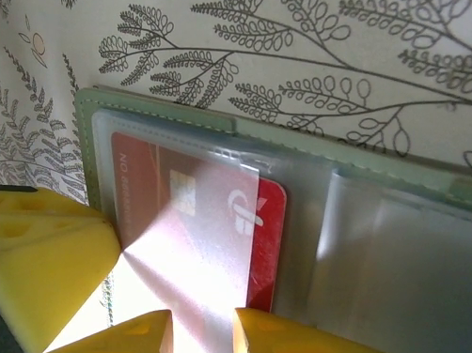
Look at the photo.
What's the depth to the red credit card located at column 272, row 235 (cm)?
around 8.3 centimetres

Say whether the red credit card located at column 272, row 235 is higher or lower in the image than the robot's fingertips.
higher

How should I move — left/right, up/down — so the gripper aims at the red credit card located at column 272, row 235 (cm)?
1.5 centimetres right and 2.7 centimetres up

